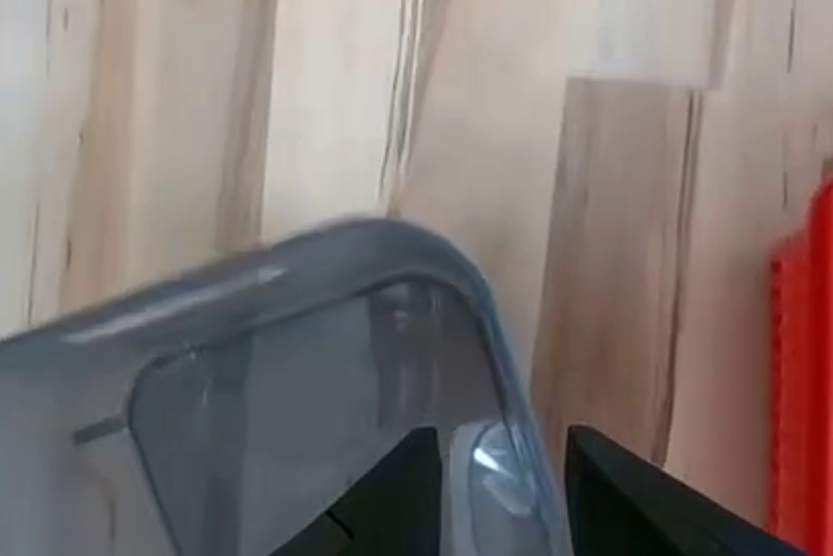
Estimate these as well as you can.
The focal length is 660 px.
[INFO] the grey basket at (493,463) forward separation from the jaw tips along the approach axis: 3 inches
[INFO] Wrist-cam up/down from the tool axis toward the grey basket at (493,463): Down
